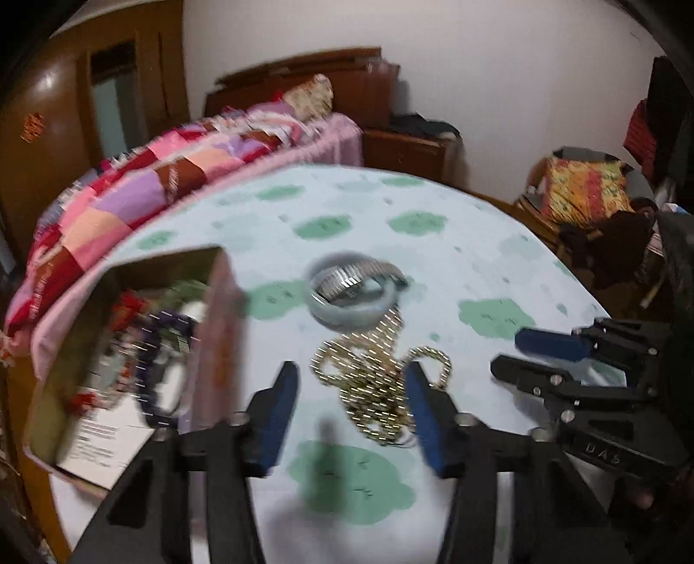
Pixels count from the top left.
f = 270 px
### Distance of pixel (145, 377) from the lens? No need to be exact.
about 14 cm

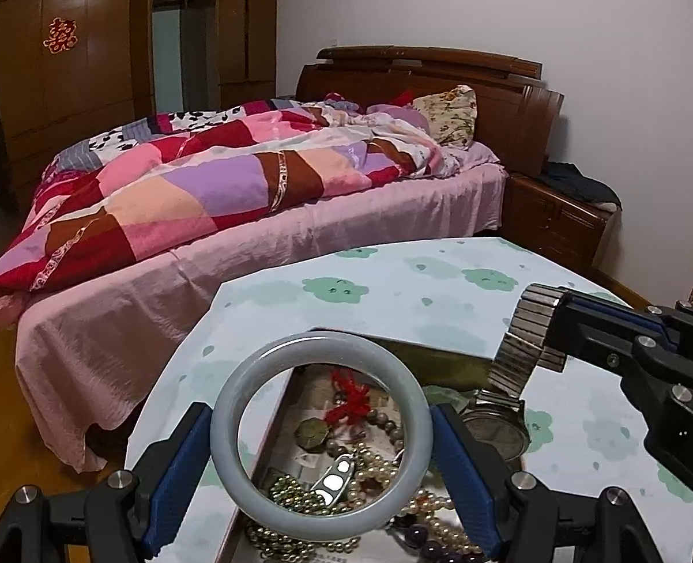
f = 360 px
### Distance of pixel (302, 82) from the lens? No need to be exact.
about 261 cm

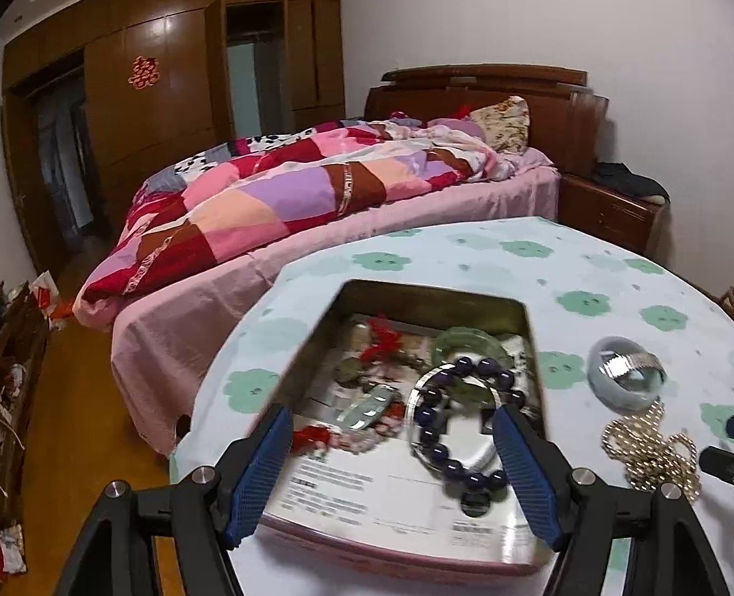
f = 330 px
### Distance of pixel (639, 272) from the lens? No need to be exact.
about 33 cm

